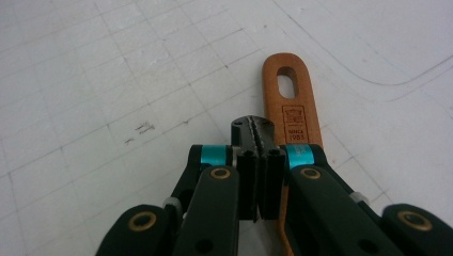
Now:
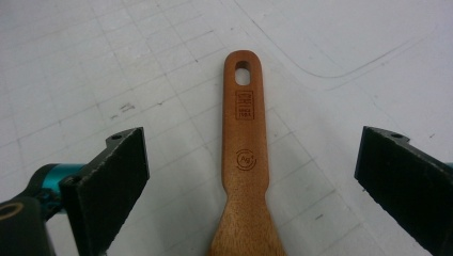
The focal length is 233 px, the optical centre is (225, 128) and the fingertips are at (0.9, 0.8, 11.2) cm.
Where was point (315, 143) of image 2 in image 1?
[385, 171]
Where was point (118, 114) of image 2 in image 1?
[134, 137]
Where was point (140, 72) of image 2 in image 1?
[158, 81]
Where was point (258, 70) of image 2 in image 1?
[305, 79]
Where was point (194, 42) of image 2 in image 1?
[222, 43]
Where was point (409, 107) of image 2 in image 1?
out of view
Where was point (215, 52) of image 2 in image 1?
[248, 56]
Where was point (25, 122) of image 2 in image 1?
[17, 149]
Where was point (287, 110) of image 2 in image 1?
[345, 128]
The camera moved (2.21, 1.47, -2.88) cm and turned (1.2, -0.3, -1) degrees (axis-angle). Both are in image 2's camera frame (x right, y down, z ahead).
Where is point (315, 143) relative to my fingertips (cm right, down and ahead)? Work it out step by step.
In image 1: (385, 171)
Lens distortion: small
Corrected for the turn = (385, 171) rotated by (-1.2, 0.3, 1) degrees = (387, 179)
Shift in x = 387 - 315 = 72 px
Pixels from centre = 387 - 225 = 162 px
Depth = (focal length * move right - pixels from centre * move ahead) / shift = (233 * 2.21 - 162 * (-2.88)) / 72 = (514.93 - (-466.56)) / 72 = 981.49 / 72 = 13.6 cm
Right of the camera = (x - centre x) * depth / focal length = (315 - 225) * 13.6 / 233 = 5.3 cm
Down from the camera = (y - centre y) * depth / focal length = (143 - 128) * 13.6 / 233 = 0.9 cm
From the fingertips = (right, down, depth) - fingertips = (5.3, 0.9, 13.6) - (0.9, 0.8, 11.2) = (4.4, 0.1, 2.4) cm
Would the fingertips close on that exact spot? no
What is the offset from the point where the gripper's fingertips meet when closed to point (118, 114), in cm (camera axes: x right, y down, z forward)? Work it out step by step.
In image 1: (134, 137)
Lens distortion: small
Corrected for the turn = (134, 137) rotated by (-1.2, 0.3, 1) degrees = (135, 140)
Shift in y = 140 - 114 = 26 px
Pixels from centre = 140 - 128 = 12 px
Depth = (focal length * move down - pixels from centre * move ahead) / shift = (233 * 1.47 - 12 * (-2.88)) / 26 = (342.51 - (-34.56)) / 26 = 377.07 / 26 = 14.5 cm
Right of the camera = (x - centre x) * depth / focal length = (118 - 225) * 14.5 / 233 = -6.7 cm
Down from the camera = (y - centre y) * depth / focal length = (114 - 128) * 14.5 / 233 = -0.9 cm
From the fingertips = (right, down, depth) - fingertips = (-6.7, -0.9, 14.5) - (0.9, 0.8, 11.2) = (-7.6, -1.7, 3.3) cm
Would the fingertips close on that exact spot? no
